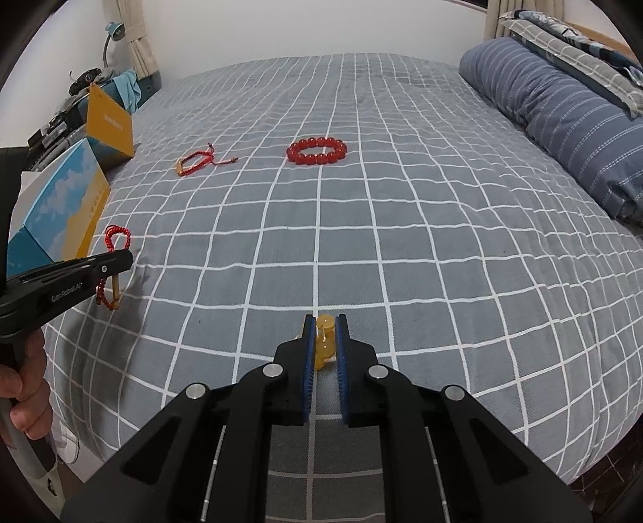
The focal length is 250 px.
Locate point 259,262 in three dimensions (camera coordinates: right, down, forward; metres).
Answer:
(-0.055, 0.000, 0.192)

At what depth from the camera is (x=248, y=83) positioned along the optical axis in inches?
27.09

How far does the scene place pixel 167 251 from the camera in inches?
8.14

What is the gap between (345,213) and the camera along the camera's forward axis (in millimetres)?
222

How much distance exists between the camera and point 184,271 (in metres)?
0.193

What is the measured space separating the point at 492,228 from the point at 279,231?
20.9 cm

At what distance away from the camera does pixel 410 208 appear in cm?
22.5

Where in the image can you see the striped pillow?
(563,121)

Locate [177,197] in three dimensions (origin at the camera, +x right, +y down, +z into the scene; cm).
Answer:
(-18.5, -8.0, 25.8)

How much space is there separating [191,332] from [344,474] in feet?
0.452

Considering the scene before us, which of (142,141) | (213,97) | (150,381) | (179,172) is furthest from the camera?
(213,97)

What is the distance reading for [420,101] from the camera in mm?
518

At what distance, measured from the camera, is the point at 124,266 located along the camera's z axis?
159 mm

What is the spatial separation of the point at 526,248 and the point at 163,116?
1.006 metres

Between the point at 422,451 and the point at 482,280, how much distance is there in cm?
17.4

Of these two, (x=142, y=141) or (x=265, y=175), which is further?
(x=142, y=141)

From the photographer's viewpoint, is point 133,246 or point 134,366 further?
point 133,246

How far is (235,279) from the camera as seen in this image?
0.605 ft

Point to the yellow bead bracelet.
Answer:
[324,342]
